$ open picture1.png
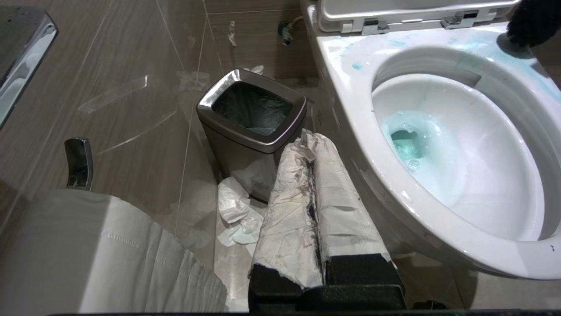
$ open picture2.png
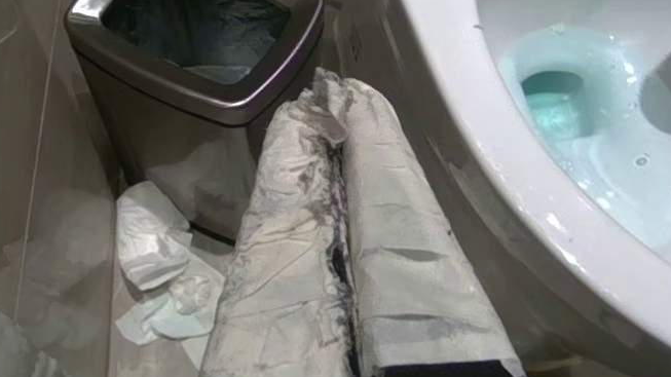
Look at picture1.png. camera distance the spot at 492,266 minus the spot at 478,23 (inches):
-10
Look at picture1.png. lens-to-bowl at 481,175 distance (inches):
22
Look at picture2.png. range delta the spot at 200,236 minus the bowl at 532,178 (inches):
17
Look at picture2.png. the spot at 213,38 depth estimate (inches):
30
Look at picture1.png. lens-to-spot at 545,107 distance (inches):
19
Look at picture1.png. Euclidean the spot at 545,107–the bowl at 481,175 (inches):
6
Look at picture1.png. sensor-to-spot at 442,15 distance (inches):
22
